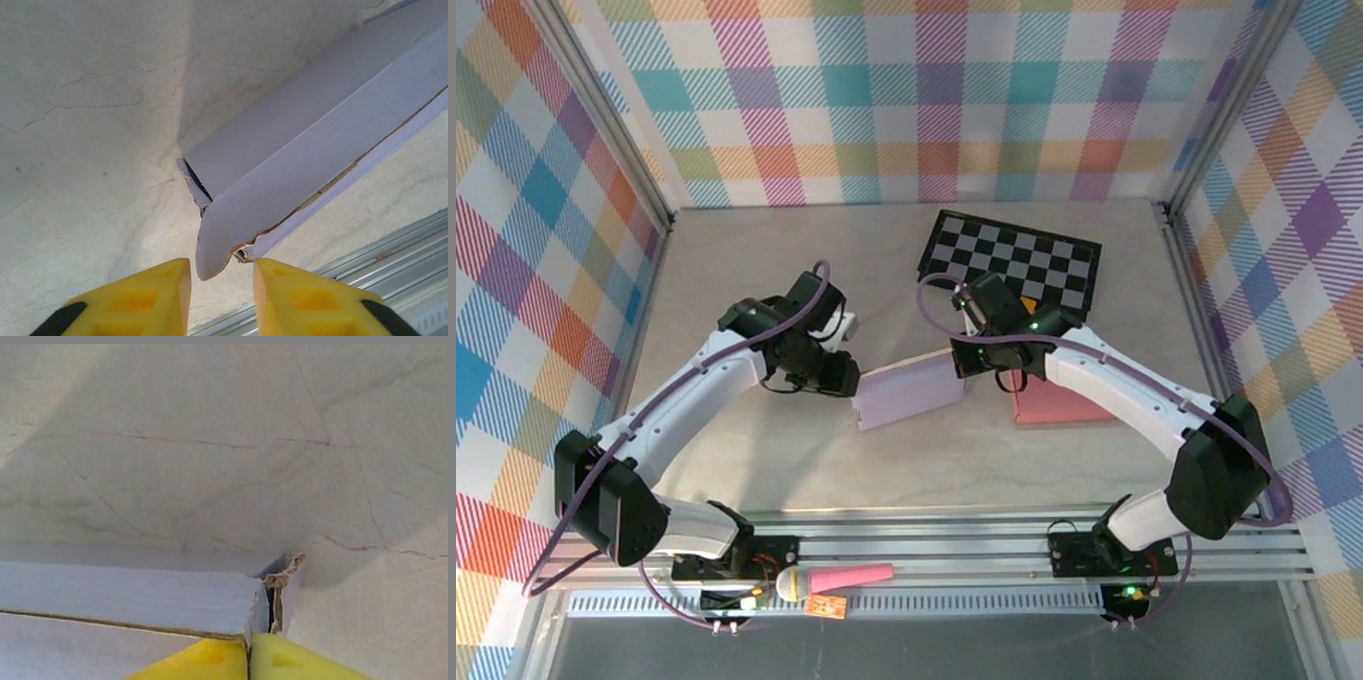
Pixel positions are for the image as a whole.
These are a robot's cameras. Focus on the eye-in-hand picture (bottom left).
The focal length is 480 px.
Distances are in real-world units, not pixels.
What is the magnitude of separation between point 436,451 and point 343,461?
0.04 meters

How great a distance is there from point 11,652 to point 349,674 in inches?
2.90

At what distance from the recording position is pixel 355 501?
0.23m

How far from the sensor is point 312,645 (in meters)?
0.23

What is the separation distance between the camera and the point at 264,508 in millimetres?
239

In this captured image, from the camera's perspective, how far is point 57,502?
26.1 cm

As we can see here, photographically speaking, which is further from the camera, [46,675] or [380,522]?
[380,522]

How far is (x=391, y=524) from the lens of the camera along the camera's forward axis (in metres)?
0.23

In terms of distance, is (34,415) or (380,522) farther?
(34,415)

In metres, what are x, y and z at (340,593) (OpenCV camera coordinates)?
(0.057, 0.039, 0.231)

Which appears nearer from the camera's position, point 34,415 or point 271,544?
point 271,544

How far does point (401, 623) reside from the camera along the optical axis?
0.741 feet

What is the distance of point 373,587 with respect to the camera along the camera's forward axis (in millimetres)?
229

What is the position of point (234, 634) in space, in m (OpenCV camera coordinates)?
(0.002, 0.022, 0.088)

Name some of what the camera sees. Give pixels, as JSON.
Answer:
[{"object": "folded lavender wall", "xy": [53, 600]}]

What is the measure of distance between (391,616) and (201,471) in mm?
117

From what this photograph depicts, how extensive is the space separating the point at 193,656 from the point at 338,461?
16.9cm

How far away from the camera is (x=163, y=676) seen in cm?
7.6
